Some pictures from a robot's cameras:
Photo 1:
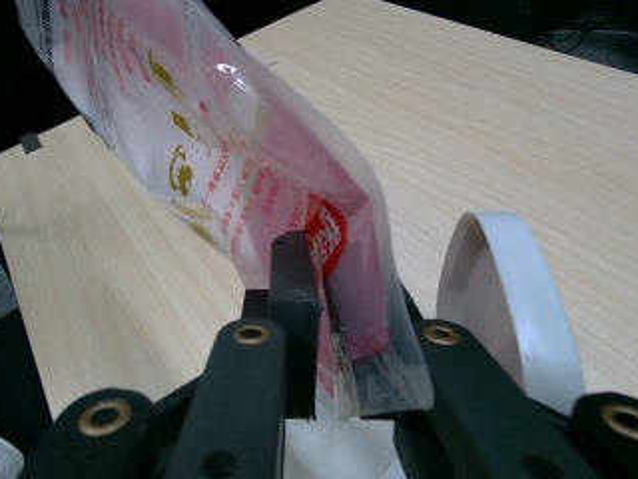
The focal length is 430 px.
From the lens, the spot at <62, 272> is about 36.5 cm away.
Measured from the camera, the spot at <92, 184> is 44.3 cm away.
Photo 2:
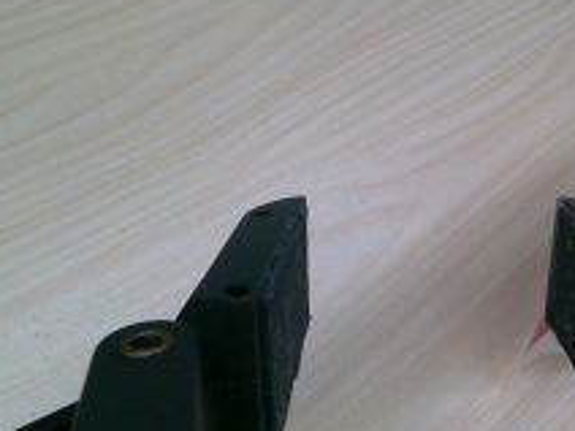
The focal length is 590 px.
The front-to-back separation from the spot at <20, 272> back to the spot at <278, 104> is 4.8 cm.
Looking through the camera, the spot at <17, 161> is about 25.2 cm away.
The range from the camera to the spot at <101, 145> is 25.8 cm.
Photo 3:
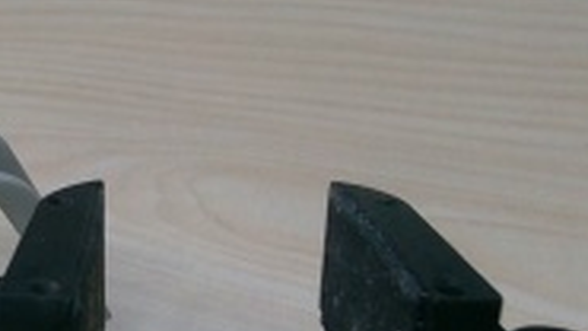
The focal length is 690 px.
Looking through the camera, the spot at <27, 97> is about 29.1 cm away.
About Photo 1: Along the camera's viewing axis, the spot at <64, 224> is 40.7 cm out.
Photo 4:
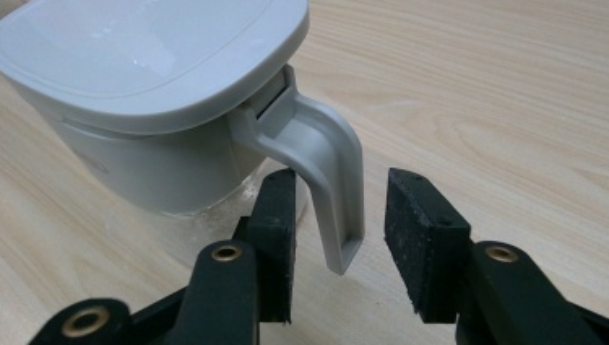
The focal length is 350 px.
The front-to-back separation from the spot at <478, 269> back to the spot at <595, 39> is 20.2 cm.
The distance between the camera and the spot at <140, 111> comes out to 8.2 cm.
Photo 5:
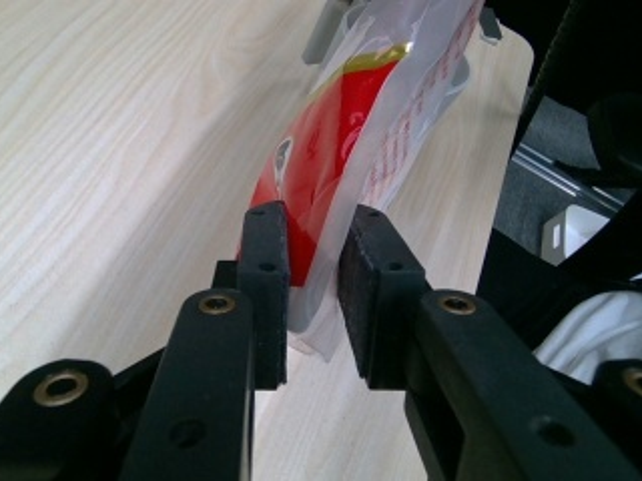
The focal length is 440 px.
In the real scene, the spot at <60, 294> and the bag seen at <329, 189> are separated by 21.0 cm, point to point.
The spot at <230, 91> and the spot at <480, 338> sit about 31.6 cm from each other.
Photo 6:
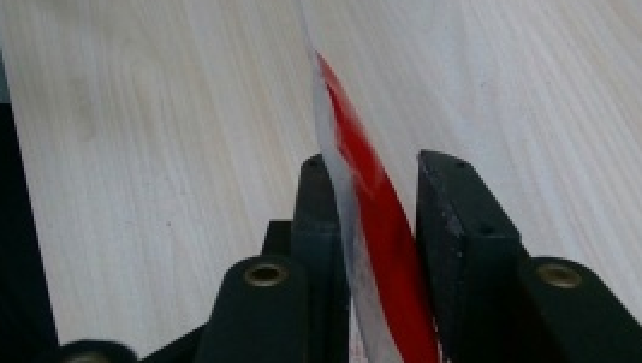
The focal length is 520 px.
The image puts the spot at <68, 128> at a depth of 28.5 cm.
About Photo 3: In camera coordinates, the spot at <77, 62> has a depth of 30.7 cm.
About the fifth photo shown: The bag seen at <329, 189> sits 10.2 cm from the camera.
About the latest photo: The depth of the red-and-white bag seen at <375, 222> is 9.0 cm.
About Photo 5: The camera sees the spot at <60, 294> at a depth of 24.0 cm.
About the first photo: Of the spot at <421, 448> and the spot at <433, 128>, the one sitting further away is the spot at <433, 128>.
